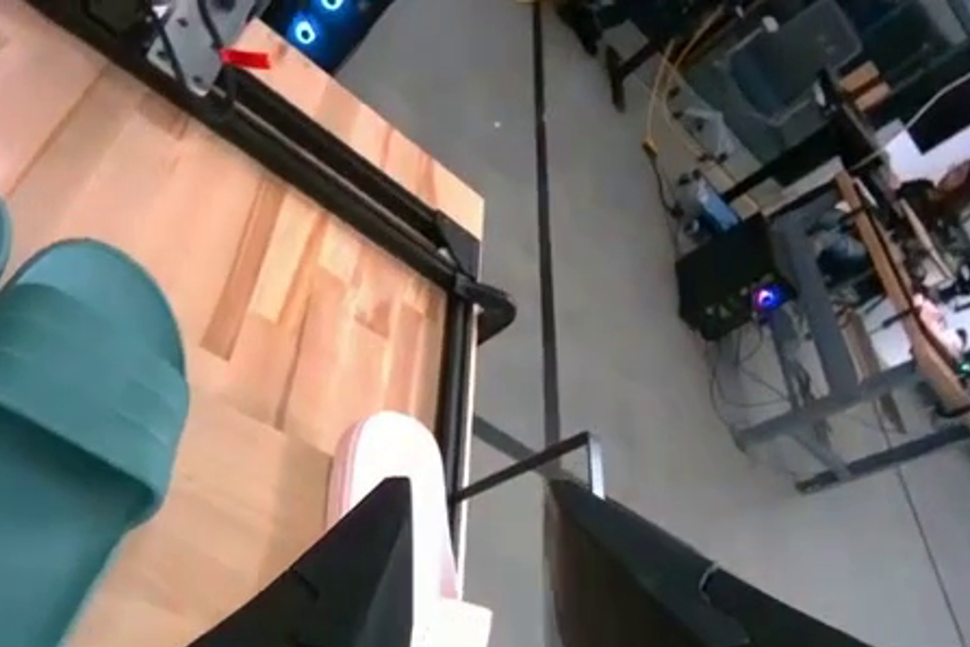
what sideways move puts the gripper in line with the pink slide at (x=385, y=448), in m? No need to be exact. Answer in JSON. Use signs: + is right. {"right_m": -0.04}
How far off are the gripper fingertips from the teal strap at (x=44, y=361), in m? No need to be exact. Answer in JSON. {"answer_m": 0.25}
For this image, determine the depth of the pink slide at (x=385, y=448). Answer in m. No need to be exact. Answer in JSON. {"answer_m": 0.45}
